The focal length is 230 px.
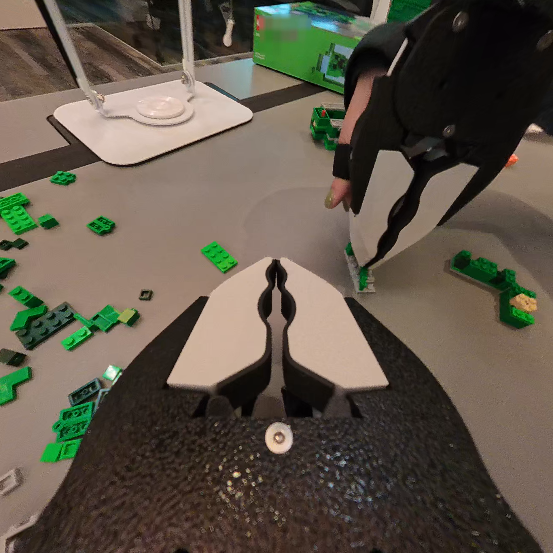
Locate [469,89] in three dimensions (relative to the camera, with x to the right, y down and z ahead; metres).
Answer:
(0.094, -0.091, 0.113)

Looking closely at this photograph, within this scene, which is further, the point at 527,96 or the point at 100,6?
the point at 100,6

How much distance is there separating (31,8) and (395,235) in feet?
13.128

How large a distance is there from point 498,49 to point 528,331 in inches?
8.50

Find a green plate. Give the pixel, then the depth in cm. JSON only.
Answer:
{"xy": [219, 256], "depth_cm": 20.6}

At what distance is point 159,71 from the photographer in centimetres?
202.0

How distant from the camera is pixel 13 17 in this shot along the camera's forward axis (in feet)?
7.036

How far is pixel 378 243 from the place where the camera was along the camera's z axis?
0.592ft

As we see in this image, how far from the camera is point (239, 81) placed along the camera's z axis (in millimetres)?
429

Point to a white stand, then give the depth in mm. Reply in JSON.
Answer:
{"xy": [149, 119], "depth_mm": 306}

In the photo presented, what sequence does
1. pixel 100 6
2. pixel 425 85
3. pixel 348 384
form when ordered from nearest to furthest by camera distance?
pixel 348 384 < pixel 425 85 < pixel 100 6

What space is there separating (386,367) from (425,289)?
182mm

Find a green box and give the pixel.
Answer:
[302,51]

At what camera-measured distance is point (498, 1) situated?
9.4 cm

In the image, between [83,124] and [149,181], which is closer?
[149,181]

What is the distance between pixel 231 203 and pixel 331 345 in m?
0.212

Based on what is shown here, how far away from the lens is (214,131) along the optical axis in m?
0.317

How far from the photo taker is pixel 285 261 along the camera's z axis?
0.395 feet

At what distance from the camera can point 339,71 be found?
419 millimetres

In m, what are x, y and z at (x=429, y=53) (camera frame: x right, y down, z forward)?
(0.069, -0.101, 0.105)
